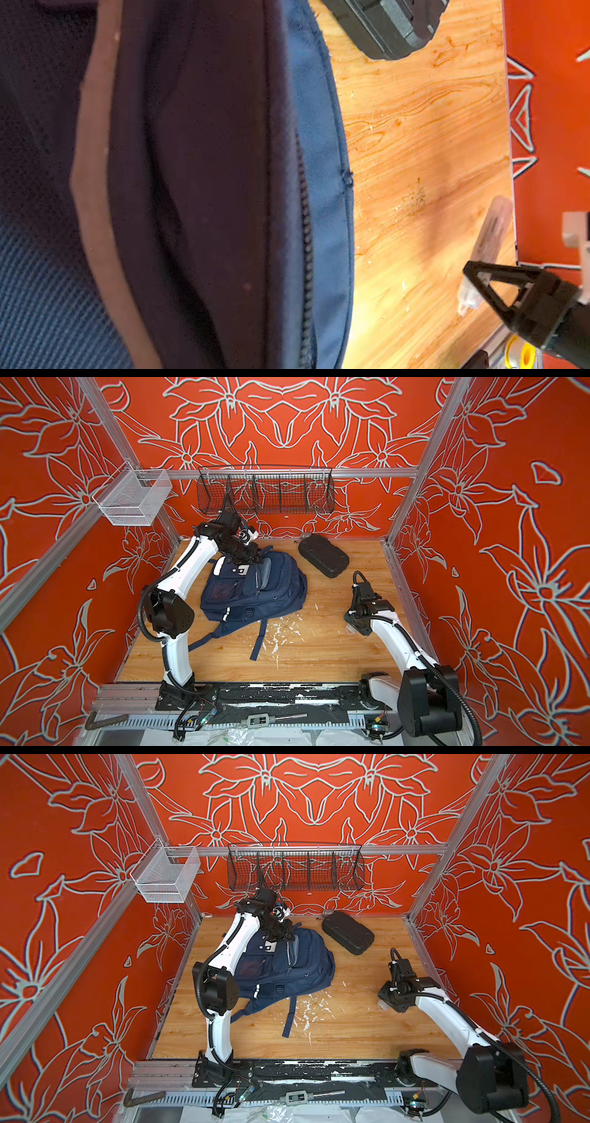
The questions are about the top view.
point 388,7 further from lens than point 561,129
no
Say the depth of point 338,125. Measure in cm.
22.7 centimeters
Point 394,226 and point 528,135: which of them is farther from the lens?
point 528,135
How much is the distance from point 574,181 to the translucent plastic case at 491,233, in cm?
18.4 centimeters
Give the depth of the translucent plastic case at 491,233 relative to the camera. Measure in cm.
60.3 centimeters
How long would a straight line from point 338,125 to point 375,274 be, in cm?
26.4 centimeters
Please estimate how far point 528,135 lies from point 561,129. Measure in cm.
4.9 centimeters
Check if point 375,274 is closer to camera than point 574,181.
yes
